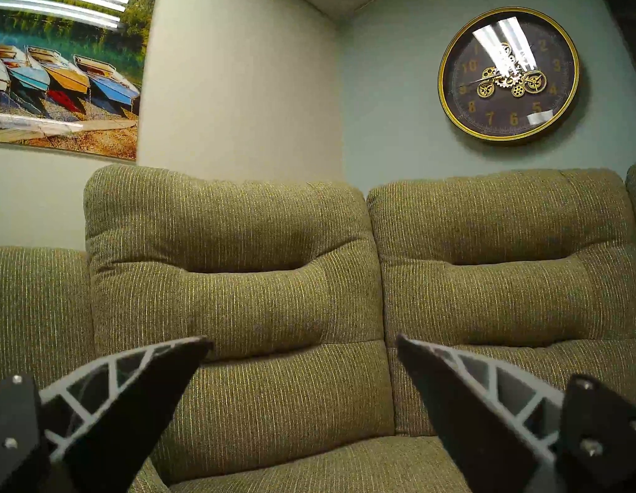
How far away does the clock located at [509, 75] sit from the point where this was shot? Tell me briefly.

Estimated at 1134 millimetres.

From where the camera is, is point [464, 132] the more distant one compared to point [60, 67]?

Yes.

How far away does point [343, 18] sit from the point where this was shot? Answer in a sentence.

It's 1835 millimetres away.

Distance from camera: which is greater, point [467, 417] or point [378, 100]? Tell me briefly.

Farther: point [378, 100]

